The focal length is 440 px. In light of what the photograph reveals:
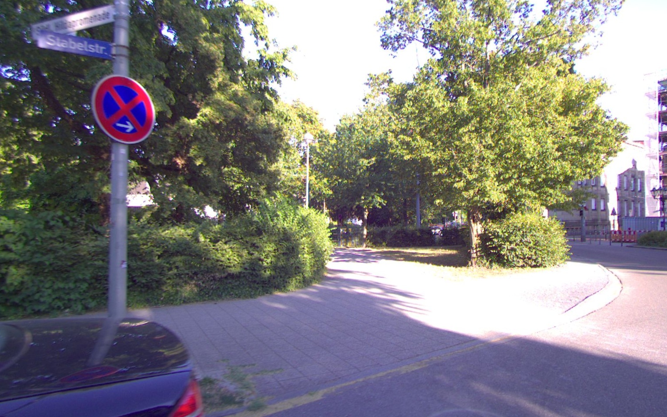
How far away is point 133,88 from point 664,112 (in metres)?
53.7

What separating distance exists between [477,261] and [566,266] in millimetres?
2876

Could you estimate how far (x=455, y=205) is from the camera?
1298 cm

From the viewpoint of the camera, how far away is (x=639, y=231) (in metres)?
37.1

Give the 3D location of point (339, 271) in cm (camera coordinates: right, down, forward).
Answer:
(20, 186, 1343)

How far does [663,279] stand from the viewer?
11517 mm

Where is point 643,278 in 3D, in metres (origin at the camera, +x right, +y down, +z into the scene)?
(8.59, 1.87, 11.89)

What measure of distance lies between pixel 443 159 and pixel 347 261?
580 centimetres

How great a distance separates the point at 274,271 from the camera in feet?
32.3

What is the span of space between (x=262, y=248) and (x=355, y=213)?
5148cm

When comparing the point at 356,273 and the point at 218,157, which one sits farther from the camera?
the point at 356,273

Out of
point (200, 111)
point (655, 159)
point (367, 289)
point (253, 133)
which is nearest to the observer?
point (200, 111)

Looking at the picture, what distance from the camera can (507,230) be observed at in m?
13.4

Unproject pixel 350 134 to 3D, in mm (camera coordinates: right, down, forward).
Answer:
(1085, -4388, 26924)

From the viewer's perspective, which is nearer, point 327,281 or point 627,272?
point 327,281

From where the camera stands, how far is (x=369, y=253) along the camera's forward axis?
20.7 meters

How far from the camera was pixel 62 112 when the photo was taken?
17416mm

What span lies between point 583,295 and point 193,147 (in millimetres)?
8550

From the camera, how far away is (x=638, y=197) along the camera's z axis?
76990 millimetres

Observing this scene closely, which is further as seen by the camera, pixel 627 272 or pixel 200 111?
pixel 627 272

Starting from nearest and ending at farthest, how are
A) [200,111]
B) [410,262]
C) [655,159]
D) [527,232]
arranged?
[200,111], [527,232], [410,262], [655,159]

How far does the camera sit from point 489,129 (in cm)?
1161

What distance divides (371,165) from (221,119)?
16798 millimetres
